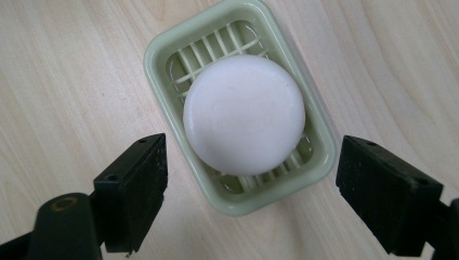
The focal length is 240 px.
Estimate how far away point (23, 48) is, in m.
0.182
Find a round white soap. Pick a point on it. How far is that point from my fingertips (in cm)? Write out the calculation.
Where the fingertips would meet: at (247, 143), depth ~ 11.2 cm
Round white soap: at (244, 114), depth ~ 11.9 cm
Forward = object depth - fingertip depth = 11.9 - 11.2 = 0.7 cm
Right of the fingertips ~ -0.1 cm
Down from the fingertips ~ -1.4 cm
Straight-line distance = sqrt(forward**2 + right**2 + down**2) = sqrt(0.7**2 + (-0.1)**2 + (-1.4)**2) = 1.6 cm
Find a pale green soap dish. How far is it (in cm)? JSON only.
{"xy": [162, 53], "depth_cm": 14.4}
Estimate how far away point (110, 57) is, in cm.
17.8
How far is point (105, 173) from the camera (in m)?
0.067
